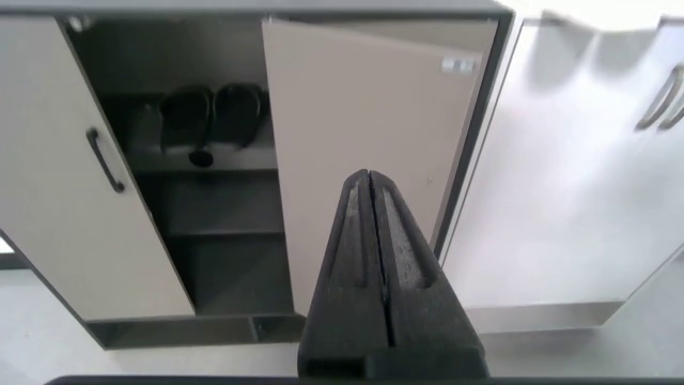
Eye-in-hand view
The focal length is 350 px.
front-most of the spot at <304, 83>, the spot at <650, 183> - The spot at <304, 83>
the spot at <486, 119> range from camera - 364 millimetres
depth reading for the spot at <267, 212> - 559 millimetres
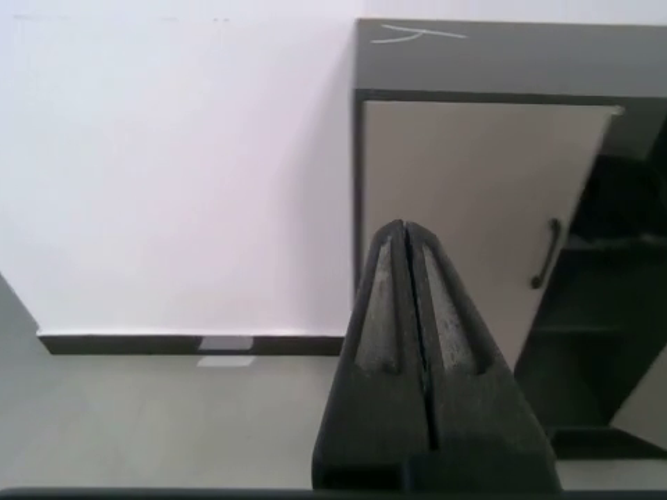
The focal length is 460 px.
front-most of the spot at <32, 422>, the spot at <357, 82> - The spot at <357, 82>
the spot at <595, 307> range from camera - 581 millimetres
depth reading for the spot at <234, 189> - 612 millimetres
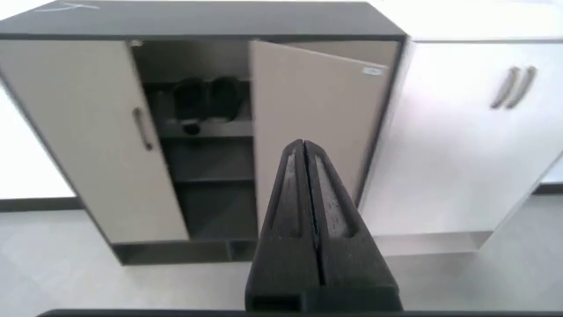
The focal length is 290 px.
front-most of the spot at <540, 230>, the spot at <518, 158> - The spot at <518, 158>
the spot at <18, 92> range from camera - 410 millimetres
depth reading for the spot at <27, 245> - 764 millimetres
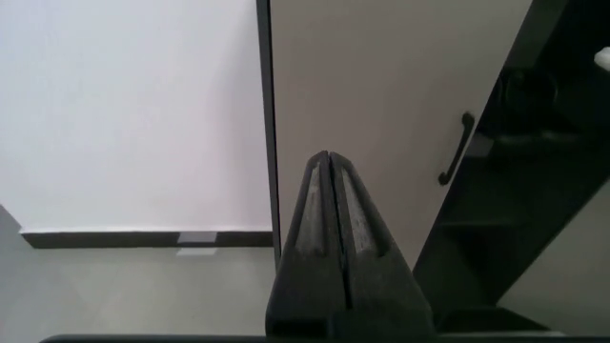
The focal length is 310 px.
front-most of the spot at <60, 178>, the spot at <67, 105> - The spot at <67, 105>
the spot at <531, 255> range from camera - 432 millimetres
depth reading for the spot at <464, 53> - 229 millimetres
